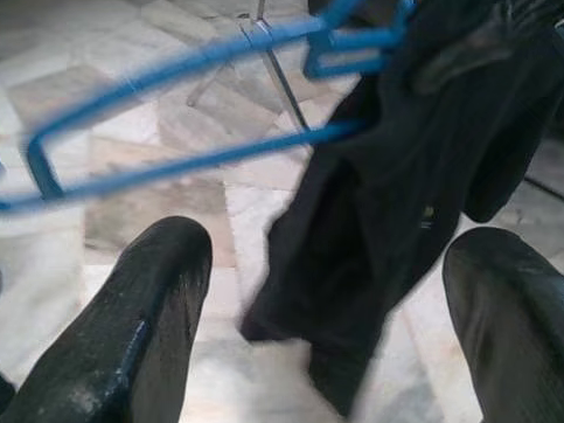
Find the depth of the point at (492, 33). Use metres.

0.233 metres

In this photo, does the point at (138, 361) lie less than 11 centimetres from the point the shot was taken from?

yes

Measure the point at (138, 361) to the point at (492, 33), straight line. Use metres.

0.238 metres

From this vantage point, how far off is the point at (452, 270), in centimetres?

9.8 centimetres

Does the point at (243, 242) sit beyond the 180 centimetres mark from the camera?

no

